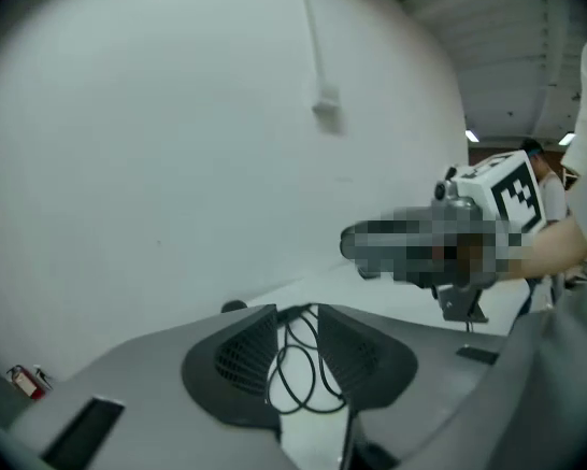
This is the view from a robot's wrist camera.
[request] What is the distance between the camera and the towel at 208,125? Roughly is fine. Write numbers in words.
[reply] not in this picture
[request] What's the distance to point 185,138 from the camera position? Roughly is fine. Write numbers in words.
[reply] thirteen inches
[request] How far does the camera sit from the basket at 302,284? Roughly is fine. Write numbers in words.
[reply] not found
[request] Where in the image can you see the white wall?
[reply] 169,145
